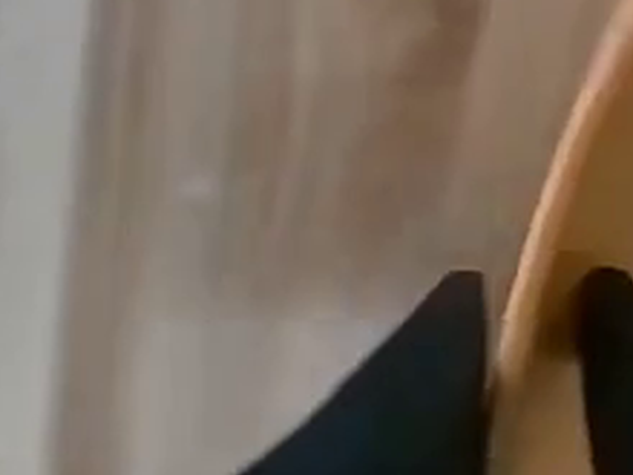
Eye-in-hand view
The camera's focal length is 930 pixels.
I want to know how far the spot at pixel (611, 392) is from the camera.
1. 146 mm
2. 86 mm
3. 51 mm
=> 2
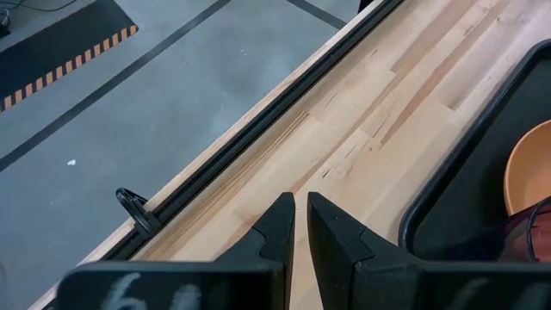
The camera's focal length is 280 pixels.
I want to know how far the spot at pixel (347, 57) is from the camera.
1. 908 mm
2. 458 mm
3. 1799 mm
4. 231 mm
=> 2
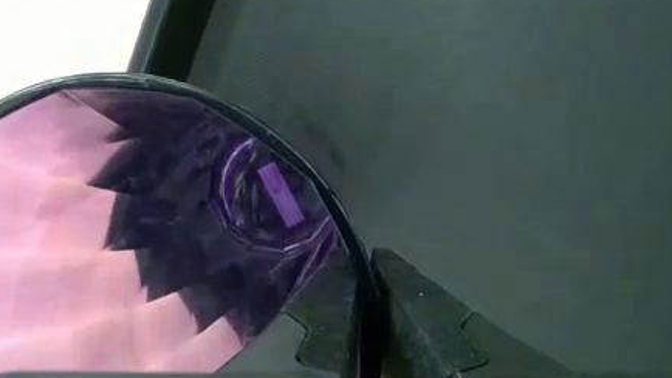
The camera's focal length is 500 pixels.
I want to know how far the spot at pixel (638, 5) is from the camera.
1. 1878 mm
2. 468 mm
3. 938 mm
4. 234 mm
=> 4
